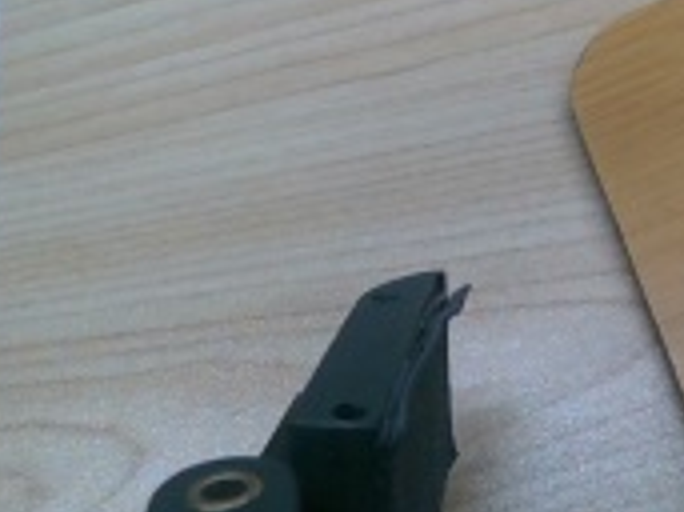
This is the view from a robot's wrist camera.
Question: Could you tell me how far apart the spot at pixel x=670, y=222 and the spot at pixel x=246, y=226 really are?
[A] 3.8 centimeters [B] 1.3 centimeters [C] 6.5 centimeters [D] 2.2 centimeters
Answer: [C]

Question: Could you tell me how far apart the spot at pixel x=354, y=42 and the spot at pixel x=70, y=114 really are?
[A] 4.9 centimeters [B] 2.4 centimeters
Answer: [A]

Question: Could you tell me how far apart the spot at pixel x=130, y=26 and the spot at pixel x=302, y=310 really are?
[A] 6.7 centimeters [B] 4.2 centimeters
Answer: [A]

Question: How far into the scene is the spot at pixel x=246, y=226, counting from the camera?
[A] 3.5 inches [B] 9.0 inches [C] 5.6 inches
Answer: [C]

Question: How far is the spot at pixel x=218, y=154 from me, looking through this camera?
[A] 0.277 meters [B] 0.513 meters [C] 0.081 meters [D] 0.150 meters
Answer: [D]

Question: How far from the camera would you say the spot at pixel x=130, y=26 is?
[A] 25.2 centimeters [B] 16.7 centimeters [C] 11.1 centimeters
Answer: [B]

